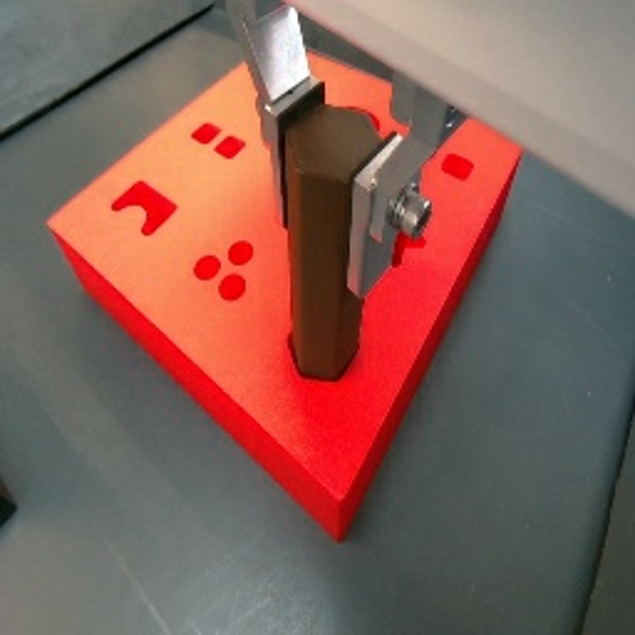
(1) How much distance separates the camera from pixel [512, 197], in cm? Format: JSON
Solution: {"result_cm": 31.8}
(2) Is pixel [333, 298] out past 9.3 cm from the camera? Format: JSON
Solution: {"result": true}
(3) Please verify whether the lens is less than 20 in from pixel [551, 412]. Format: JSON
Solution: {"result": true}
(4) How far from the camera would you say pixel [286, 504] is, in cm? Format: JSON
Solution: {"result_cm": 20.9}
